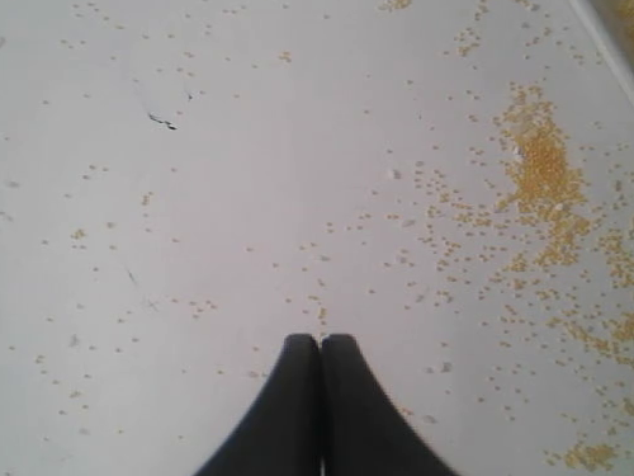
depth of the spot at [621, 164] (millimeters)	272
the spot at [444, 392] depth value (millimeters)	264
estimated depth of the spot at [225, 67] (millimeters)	277
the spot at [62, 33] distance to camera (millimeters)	279
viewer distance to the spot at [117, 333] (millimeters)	267
